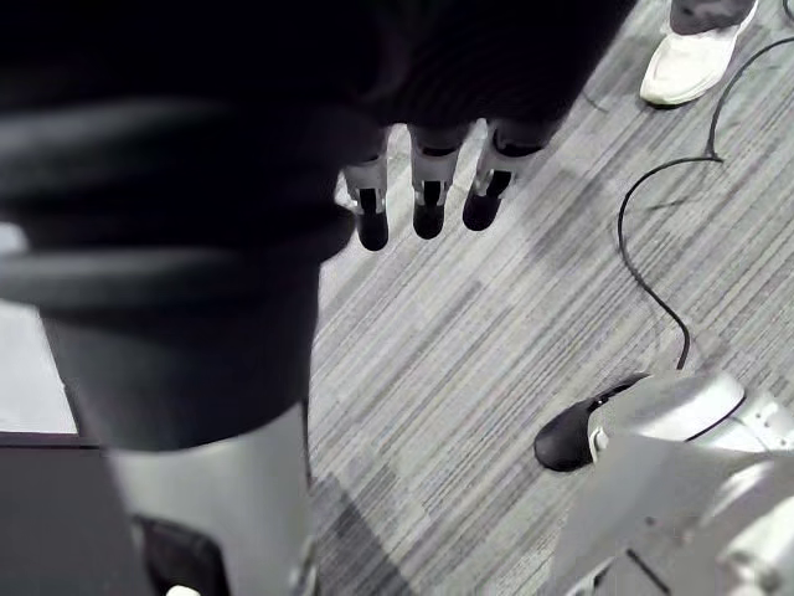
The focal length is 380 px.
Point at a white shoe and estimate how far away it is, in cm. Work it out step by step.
Location: (687, 65)
Edges: (667, 34), (727, 64)
Size in the image = sqrt((727 - 667)^2 + (64 - 34)^2) = 67 px
Actual size ≈ 10.4 cm
Depth = focal length * actual size / size in the image = 380 * 10.4 / 67 = 59.0 cm
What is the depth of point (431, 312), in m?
0.715
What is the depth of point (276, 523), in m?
0.069
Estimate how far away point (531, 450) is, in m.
0.576
